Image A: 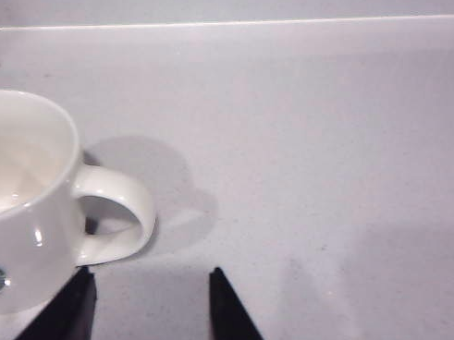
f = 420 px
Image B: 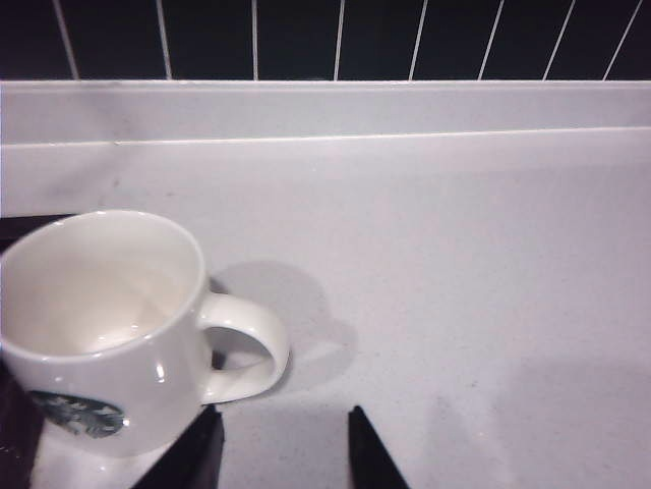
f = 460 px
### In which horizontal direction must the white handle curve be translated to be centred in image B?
right

